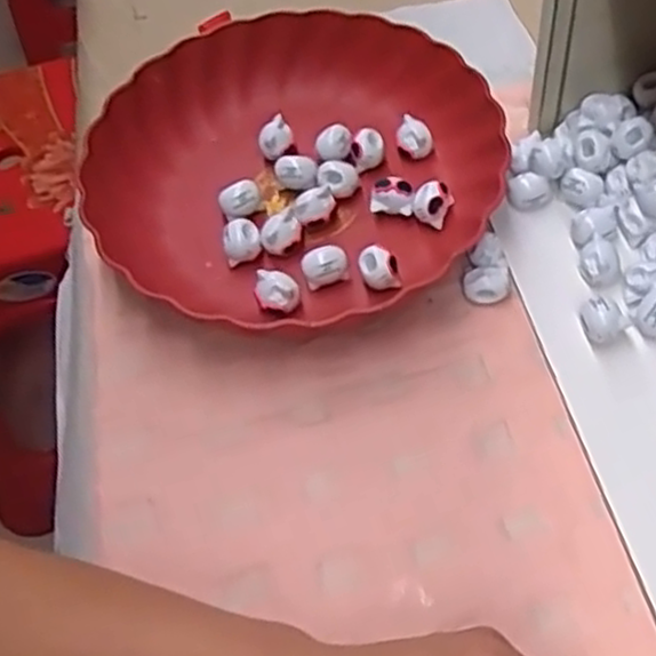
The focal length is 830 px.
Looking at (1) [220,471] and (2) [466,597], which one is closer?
(2) [466,597]

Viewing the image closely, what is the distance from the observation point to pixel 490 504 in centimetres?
40.7

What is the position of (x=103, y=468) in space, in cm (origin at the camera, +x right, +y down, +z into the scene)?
(-11.3, 7.0, 44.4)

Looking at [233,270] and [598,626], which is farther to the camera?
[233,270]

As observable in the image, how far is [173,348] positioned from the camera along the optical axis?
480mm

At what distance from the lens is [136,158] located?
533 millimetres

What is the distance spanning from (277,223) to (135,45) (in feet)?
0.894

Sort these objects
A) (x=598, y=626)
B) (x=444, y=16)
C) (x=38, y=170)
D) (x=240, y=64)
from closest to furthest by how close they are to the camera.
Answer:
(x=598, y=626) → (x=240, y=64) → (x=444, y=16) → (x=38, y=170)

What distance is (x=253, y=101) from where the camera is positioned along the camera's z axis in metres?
0.568

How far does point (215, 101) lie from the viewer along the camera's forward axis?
1.834 feet

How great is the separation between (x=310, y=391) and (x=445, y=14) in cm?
34.1

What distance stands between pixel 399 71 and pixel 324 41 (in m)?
0.056

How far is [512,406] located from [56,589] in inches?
9.06

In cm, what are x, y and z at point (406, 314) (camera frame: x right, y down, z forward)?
(4.5, -0.8, 47.4)

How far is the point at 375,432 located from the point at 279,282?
4.00 inches

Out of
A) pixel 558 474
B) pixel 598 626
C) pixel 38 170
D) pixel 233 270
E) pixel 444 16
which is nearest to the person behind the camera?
pixel 598 626

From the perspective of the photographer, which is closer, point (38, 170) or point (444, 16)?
point (444, 16)

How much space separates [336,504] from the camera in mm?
416

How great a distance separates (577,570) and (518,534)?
0.032 metres

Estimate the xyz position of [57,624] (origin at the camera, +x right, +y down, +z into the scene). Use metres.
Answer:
(-0.103, 0.113, 0.343)

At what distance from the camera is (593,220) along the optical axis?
1.492 ft

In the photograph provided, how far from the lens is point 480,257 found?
46.6cm

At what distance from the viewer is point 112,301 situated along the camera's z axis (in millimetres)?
501
